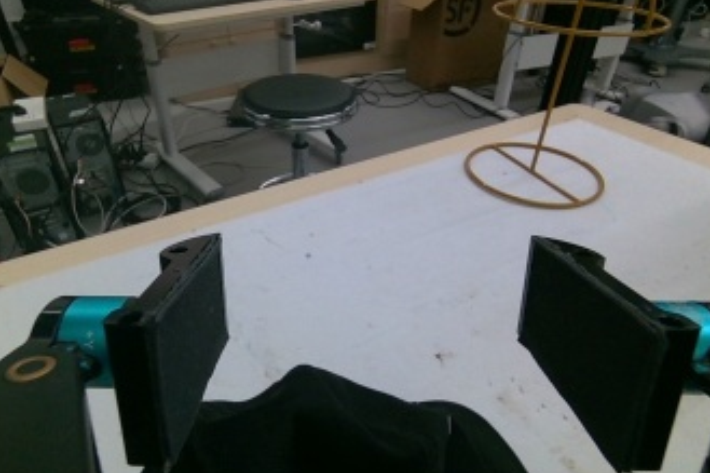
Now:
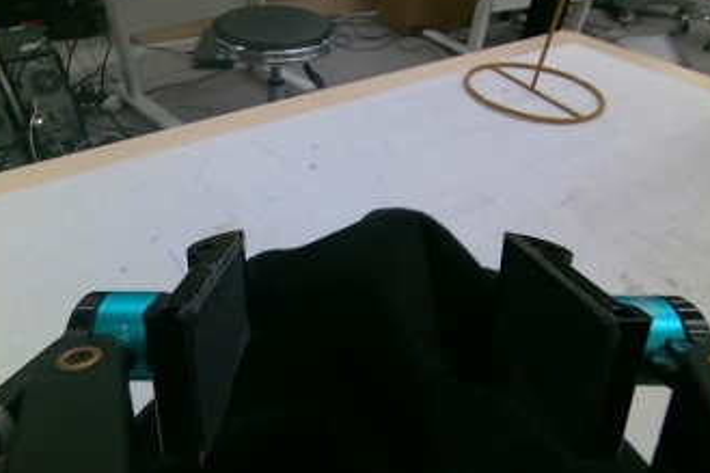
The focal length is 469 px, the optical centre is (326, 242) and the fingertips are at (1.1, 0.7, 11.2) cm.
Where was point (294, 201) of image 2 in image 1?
[286, 293]
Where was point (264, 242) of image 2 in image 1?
[252, 336]
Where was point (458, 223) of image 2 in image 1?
[441, 319]
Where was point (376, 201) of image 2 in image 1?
[364, 293]
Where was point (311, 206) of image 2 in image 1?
[302, 298]
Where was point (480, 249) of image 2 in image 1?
[460, 350]
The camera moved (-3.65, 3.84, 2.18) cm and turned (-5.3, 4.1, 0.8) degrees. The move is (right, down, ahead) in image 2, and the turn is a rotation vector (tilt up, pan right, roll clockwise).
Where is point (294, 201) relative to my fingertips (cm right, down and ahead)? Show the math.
Same point in image 1: (286, 293)
Lens distortion: small
Corrected for the turn = (286, 293) rotated by (5.3, -4.1, -0.8) degrees = (253, 250)
Parallax in y = 250 - 201 = 49 px
Pixels from centre = 250 - 242 = 8 px
Depth = (focal length * move down - pixels from centre * move ahead) / parallax = (469 * 3.84 - 8 * 2.18) / 49 = (1800.96 - 17.44) / 49 = 1783.52 / 49 = 36.4 cm
Right of the camera = (x - centre x) * depth / focal length = (294 - 326) * 36.4 / 469 = -2.5 cm
Down from the camera = (y - centre y) * depth / focal length = (201 - 242) * 36.4 / 469 = -3.2 cm
From the fingertips = (right, down, depth) - fingertips = (-2.5, -3.2, 36.4) - (1.1, 0.7, 11.2) = (-3.6, -3.9, 25.2) cm
Between the fingers? no
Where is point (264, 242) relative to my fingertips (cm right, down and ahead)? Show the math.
Same point in image 1: (252, 336)
Lens distortion: small
Corrected for the turn = (252, 336) rotated by (5.3, -4.1, -0.8) degrees = (219, 294)
Parallax in y = 294 - 242 = 52 px
Pixels from centre = 294 - 242 = 52 px
Depth = (focal length * move down - pixels from centre * move ahead) / parallax = (469 * 3.84 - 52 * 2.18) / 52 = (1800.96 - 113.36) / 52 = 1687.6 / 52 = 32.5 cm
Right of the camera = (x - centre x) * depth / focal length = (264 - 326) * 32.5 / 469 = -4.3 cm
Down from the camera = (y - centre y) * depth / focal length = (242 - 242) * 32.5 / 469 = 0.0 cm
From the fingertips = (right, down, depth) - fingertips = (-4.3, 0.0, 32.5) - (1.1, 0.7, 11.2) = (-5.4, -0.7, 21.3) cm
Between the fingers? no
